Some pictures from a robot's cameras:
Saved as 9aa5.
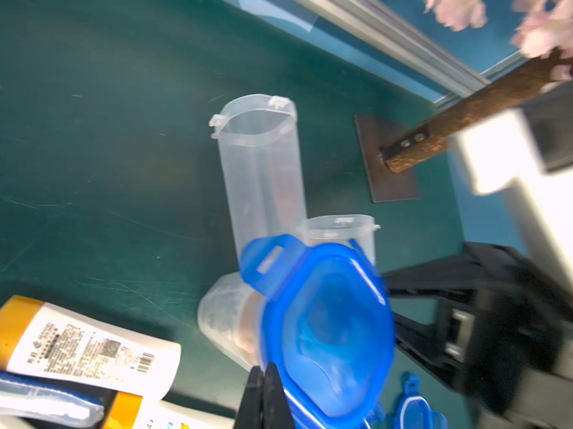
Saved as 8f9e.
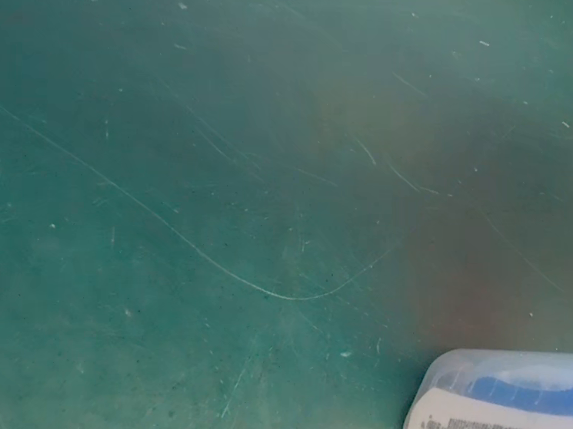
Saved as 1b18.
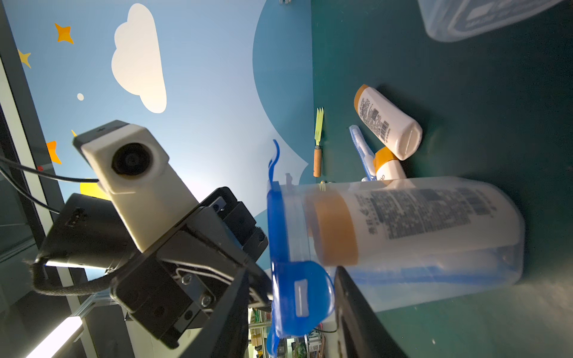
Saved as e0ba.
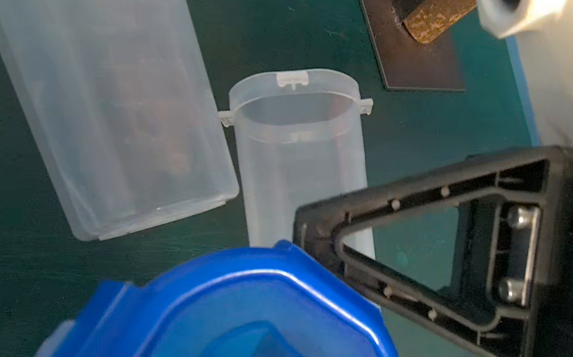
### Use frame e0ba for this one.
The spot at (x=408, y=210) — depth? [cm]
11.1 cm.

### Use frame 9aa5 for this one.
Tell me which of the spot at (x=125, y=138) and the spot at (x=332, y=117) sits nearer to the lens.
The spot at (x=125, y=138).

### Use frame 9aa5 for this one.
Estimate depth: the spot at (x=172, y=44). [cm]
25.4 cm.

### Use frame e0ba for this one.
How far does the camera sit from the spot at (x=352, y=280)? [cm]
11.1 cm.

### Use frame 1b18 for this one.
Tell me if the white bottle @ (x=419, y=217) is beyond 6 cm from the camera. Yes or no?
Yes.

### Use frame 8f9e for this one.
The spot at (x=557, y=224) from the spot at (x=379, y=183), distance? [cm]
11.5 cm.

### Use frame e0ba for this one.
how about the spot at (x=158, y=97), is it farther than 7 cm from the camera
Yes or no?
Yes.

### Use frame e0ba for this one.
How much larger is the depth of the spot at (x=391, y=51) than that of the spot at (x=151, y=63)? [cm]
17.4 cm.

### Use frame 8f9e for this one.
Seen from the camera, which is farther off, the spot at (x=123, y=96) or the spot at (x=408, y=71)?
The spot at (x=408, y=71).

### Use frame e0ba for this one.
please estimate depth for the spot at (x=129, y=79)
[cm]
16.7 cm.

